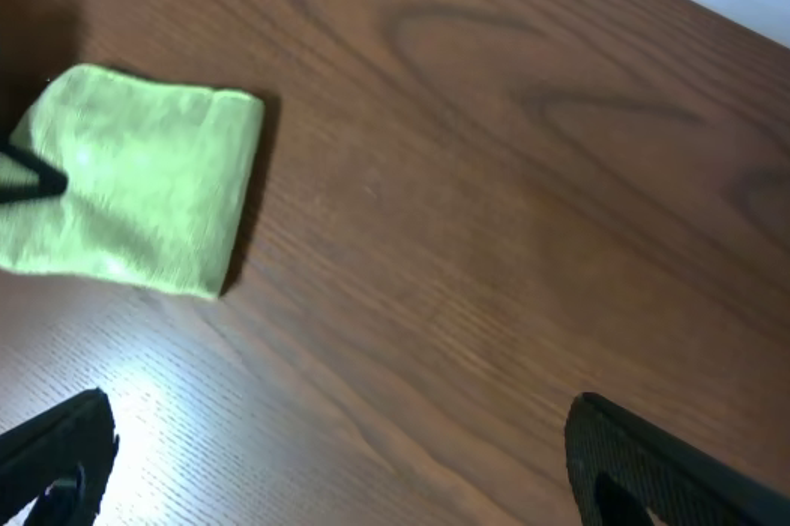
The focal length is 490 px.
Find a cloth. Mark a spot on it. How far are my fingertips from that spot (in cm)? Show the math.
Where the fingertips would meet: at (332, 432), depth ≈ 9.5 cm
Cloth: at (149, 142), depth ≈ 31.6 cm
Forward = object depth − fingertip depth = 31.6 − 9.5 = 22.1 cm
Right of the fingertips ≈ -12.0 cm
Down from the fingertips ≈ -10.7 cm
Distance = √(forward² + right² + down²) = √(22.1² + (-12.0)² + (-10.7)²) = 27.3 cm
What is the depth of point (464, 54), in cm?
31.5
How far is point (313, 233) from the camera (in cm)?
31.4
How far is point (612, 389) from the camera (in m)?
0.29
